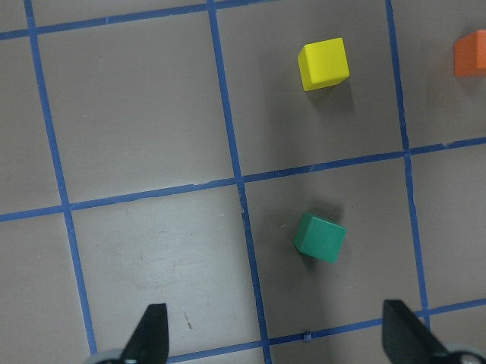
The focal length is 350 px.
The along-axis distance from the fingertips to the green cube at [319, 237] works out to 0.28m.
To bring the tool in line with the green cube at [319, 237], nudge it right.
